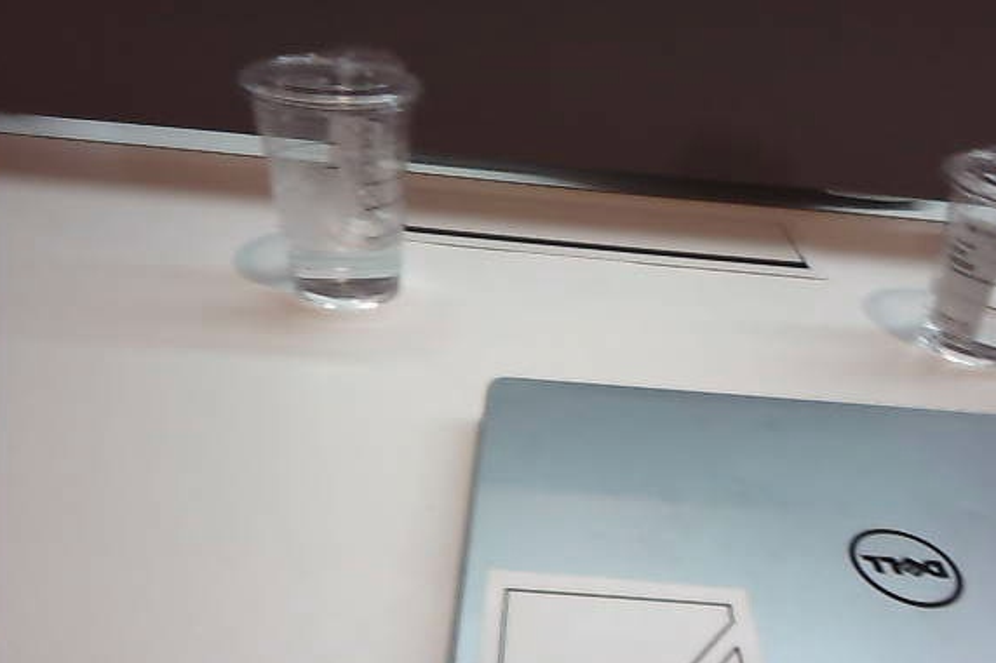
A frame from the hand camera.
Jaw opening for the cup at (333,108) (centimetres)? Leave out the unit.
7.6
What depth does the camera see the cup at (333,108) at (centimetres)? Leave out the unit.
40.1
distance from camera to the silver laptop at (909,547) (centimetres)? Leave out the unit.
30.4
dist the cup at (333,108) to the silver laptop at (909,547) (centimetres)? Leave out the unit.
33.6
